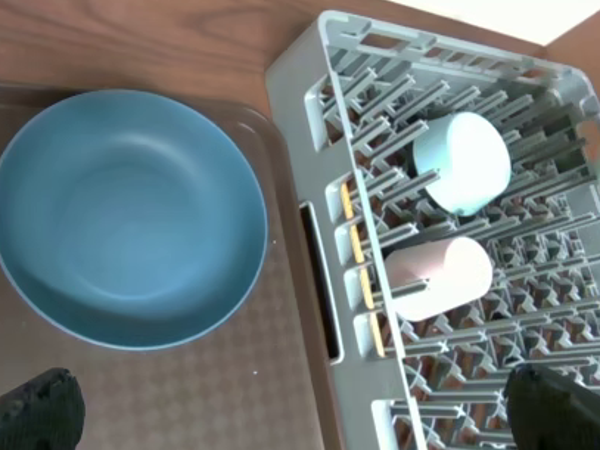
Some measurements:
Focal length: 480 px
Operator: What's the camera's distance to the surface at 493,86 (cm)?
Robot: 63.7 centimetres
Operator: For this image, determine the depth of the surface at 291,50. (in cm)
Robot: 47.5 centimetres
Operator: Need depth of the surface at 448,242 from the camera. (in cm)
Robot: 43.3 centimetres
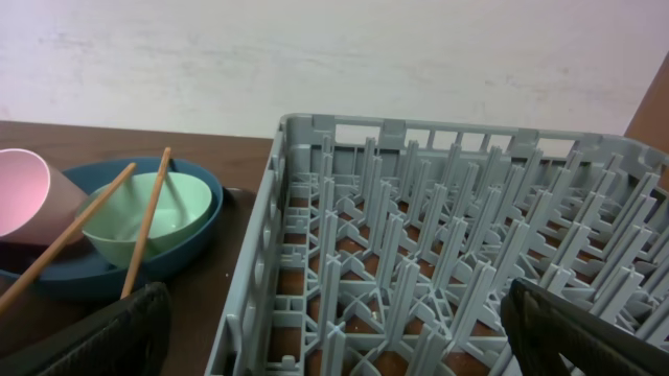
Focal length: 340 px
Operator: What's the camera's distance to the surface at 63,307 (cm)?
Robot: 28.0 centimetres
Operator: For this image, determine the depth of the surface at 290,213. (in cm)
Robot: 40.6 centimetres
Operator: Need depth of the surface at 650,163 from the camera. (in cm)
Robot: 42.2 centimetres
